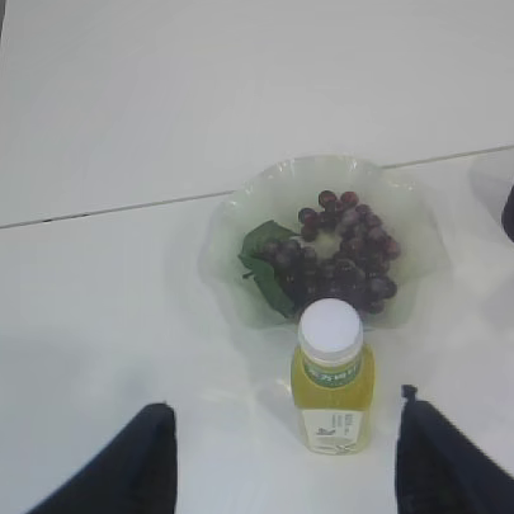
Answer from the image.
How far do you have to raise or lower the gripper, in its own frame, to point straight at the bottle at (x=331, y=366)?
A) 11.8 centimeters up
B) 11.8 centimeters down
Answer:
B
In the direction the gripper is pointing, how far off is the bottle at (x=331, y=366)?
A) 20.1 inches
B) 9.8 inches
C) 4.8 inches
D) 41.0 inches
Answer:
B
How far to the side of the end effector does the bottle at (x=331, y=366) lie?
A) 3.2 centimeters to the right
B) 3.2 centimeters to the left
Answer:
A
